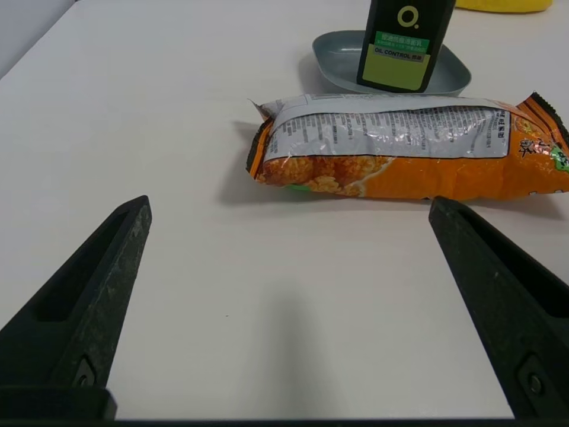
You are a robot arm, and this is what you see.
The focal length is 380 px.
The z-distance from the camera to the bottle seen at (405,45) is 32.2 centimetres.
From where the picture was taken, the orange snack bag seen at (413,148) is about 23.1 centimetres away.
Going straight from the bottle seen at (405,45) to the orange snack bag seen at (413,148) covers 13.8 centimetres.
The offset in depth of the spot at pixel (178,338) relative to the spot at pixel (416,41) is -13.5 centimetres.
